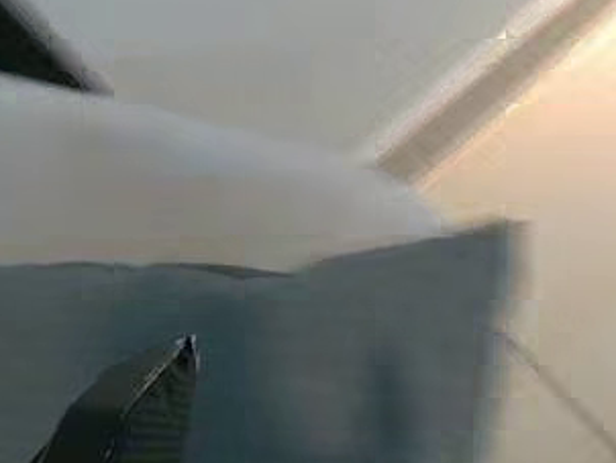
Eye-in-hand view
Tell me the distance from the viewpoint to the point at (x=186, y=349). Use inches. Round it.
Looks like 4 inches.
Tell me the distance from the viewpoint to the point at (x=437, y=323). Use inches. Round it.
Looks like 11 inches.
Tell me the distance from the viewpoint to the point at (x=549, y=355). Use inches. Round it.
Looks like 30 inches.
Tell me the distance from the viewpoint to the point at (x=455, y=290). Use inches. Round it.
Looks like 11 inches.
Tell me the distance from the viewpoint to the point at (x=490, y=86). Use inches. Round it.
Looks like 34 inches.
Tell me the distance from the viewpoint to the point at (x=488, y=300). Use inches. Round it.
Looks like 11 inches.
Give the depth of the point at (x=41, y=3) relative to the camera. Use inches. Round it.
I'd say 20 inches.
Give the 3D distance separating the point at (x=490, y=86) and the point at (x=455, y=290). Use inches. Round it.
I'd say 25 inches.
